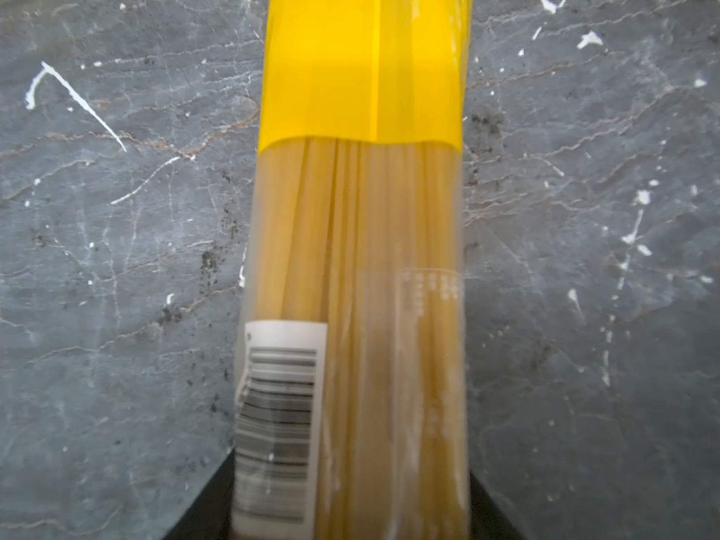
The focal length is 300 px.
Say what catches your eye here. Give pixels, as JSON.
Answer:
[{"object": "yellow-ended spaghetti bag", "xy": [361, 234]}]

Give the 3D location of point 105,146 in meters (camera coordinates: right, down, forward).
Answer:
(-0.113, -0.051, 0.127)

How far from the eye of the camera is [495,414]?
0.10m

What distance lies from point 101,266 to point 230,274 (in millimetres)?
52

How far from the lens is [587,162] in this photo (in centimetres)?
12.6

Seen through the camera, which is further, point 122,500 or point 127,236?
point 127,236

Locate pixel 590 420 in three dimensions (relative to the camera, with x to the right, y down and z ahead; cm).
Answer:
(7.4, 4.6, 10.2)

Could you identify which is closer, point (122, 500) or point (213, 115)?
point (122, 500)

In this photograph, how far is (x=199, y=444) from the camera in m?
0.10

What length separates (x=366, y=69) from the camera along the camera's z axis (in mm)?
89

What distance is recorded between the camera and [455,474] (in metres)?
0.06

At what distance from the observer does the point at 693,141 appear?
0.420 ft

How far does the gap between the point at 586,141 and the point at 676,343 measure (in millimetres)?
76

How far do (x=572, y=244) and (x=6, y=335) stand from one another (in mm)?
215

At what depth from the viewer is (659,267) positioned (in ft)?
0.38

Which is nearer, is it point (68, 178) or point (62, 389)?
point (62, 389)

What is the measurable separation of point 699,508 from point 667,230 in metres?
0.08

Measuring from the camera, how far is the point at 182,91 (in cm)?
13.4
